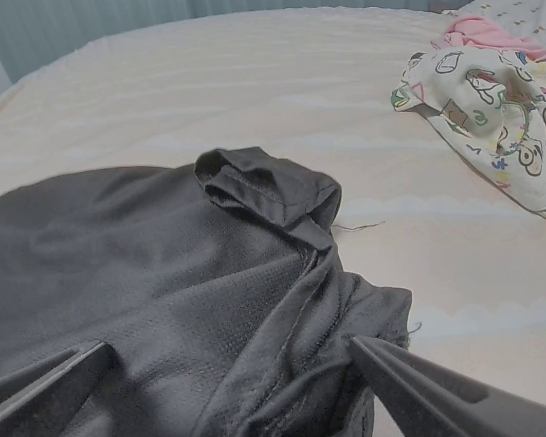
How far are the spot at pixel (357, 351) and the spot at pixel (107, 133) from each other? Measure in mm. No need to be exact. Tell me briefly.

About 315 millimetres, straight-line.

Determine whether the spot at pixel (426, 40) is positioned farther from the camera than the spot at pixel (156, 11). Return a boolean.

False

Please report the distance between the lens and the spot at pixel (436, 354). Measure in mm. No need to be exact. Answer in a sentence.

The spot at pixel (436, 354) sits about 113 millimetres away.

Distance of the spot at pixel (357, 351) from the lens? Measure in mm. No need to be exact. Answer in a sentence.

That's 91 millimetres.

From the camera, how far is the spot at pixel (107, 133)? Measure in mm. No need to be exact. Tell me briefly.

260 millimetres.

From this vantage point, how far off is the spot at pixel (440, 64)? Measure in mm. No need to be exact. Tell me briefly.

About 216 millimetres.

